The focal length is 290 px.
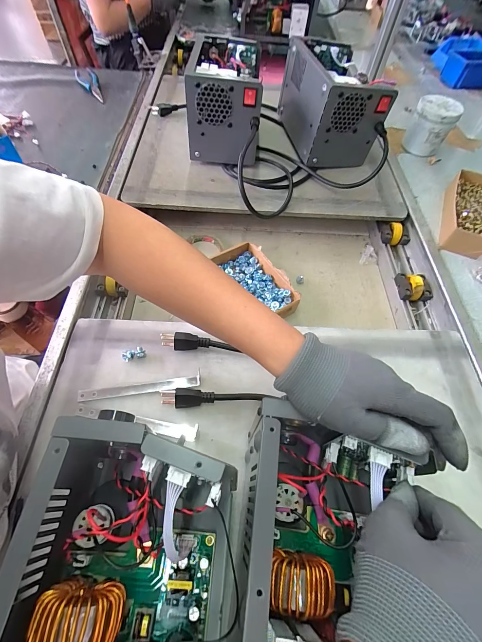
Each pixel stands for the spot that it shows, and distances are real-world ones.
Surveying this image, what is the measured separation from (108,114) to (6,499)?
85.2 centimetres

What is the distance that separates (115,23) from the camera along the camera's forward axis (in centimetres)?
100.1

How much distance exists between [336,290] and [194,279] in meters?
0.43

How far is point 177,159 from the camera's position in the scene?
671 millimetres

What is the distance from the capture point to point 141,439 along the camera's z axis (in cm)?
22.6

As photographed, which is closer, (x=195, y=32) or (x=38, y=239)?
(x=38, y=239)

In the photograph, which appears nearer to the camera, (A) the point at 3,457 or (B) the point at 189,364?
(A) the point at 3,457

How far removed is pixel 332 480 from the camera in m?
0.32

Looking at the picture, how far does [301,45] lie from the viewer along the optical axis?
0.66m

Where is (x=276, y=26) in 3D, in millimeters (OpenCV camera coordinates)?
(130, -1067, 1062)

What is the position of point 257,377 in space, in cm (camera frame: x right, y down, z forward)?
(2.3, 8.0, 41.8)

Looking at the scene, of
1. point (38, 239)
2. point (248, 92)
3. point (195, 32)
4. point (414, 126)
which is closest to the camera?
point (38, 239)

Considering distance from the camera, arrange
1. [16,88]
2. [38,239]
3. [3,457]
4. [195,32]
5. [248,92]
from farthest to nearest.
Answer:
1. [195,32]
2. [16,88]
3. [248,92]
4. [3,457]
5. [38,239]

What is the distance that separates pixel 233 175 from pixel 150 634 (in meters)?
0.72

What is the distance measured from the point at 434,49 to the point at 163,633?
168.1cm

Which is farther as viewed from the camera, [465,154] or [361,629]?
[465,154]

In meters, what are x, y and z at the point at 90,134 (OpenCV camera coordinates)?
(-0.368, -0.456, 0.717)

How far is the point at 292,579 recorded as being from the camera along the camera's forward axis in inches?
8.29

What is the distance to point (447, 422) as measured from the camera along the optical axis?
0.22 metres

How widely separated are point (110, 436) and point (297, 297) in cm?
40.4

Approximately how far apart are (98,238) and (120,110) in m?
0.69

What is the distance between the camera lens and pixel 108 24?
1.03m

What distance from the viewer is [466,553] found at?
16.1cm
